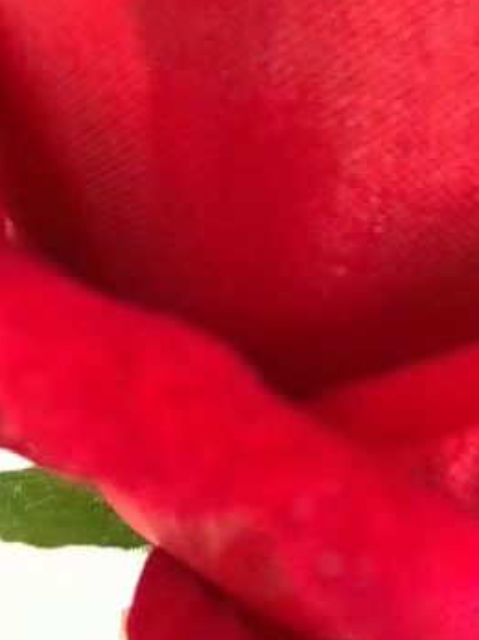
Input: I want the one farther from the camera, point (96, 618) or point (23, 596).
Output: point (96, 618)
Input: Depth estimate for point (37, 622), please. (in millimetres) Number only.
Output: 700
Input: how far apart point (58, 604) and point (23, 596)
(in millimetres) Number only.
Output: 60
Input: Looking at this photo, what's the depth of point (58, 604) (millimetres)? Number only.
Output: 736
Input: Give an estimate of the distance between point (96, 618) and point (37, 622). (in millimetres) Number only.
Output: 117
